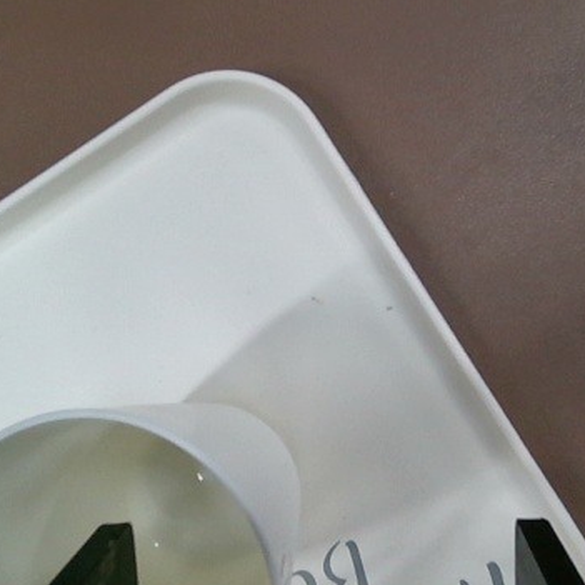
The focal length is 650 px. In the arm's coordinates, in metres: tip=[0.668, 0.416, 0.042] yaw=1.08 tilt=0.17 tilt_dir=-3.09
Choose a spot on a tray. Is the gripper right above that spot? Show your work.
Tray: at (205, 259)
Going straight down, the gripper lands at: (343, 488)
Gap right in the image ~ -0.044 m
Gap up in the image ~ 0.073 m
Image right, in the arm's axes = (cos(yaw), sin(yaw)) = (cos(1.08), sin(1.08)) = (0.471, 0.882)
Image up, in the arm's axes = (-sin(yaw), cos(yaw)) = (-0.882, 0.471)
Move = gap right * image right + gap up * image up = -0.044 * (0.471, 0.882) + 0.073 * (-0.882, 0.471) = (-0.085, -0.004) m
Target = tip + move = (0.668, 0.416) + (-0.085, -0.004) = (0.583, 0.412) m
Distance to move = sqrt((-0.085)**2 + (-0.004)**2) = 0.085 m
Lined up (within 0.02 m)? 0.085 >= 0.02, so no
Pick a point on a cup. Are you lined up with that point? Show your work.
Cup: at (99, 464)
Going straight down, the gripper lands at: (343, 488)
Gap right in the image ~ -0.068 m
Gap up in the image ~ 0.012 m
Image right, in the arm's axes = (cos(yaw), sin(yaw)) = (cos(1.08), sin(1.08)) = (0.471, 0.882)
Image up, in the arm's axes = (-sin(yaw), cos(yaw)) = (-0.882, 0.471)
Move = gap right * image right + gap up * image up = -0.068 * (0.471, 0.882) + 0.012 * (-0.882, 0.471) = (-0.043, -0.054) m
Target = tip + move = (0.668, 0.416) + (-0.043, -0.054) = (0.625, 0.362) m
Distance to move = sqrt((-0.043)**2 + (-0.054)**2) = 0.069 m
Lined up (within 0.02 m)? 0.069 >= 0.02, so no
